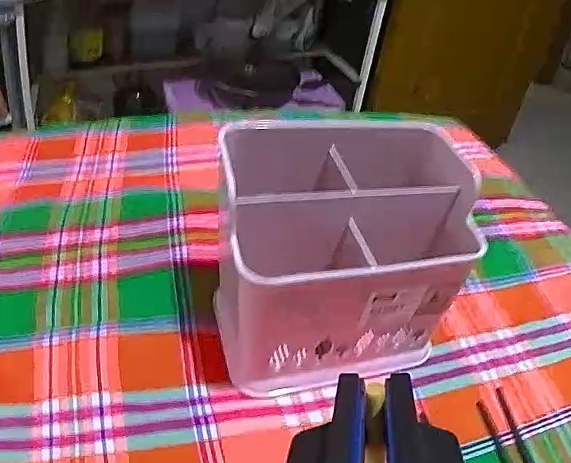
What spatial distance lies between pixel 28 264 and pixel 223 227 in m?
0.196

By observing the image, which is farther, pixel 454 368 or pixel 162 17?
pixel 162 17

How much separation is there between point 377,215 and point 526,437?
18.8cm

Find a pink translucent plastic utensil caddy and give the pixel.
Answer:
[352, 254]

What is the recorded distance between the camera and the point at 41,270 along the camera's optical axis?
0.354 m

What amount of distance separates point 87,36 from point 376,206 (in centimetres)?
138.7

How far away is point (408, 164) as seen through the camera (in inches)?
12.75

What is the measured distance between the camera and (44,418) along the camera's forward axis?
26.8 cm

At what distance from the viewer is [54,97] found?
141.9cm

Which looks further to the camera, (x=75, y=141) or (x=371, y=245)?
(x=75, y=141)

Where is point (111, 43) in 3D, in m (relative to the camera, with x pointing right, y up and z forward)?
(-0.565, 0.586, 1.398)

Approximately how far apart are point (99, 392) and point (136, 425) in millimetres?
34

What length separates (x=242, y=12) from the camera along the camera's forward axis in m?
1.529

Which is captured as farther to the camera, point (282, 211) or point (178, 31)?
point (178, 31)

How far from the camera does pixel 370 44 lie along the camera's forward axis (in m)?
1.422

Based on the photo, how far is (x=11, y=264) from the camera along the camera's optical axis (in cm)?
35.4

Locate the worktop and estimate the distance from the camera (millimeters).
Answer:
(9, 342), 304 millimeters

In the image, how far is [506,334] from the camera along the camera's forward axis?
1.174 ft

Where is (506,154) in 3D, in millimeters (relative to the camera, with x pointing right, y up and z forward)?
(1017, 373, 2107)
